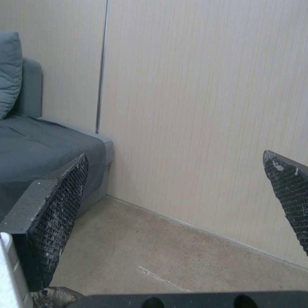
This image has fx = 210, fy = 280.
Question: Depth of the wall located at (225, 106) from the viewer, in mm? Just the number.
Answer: 1073

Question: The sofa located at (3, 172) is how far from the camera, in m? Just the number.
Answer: 0.668

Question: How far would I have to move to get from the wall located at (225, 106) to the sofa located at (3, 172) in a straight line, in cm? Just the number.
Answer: 96.9

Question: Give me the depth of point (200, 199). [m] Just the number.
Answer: 1.219

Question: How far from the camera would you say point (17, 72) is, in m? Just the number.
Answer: 1.294

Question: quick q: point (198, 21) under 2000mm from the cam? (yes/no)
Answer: yes

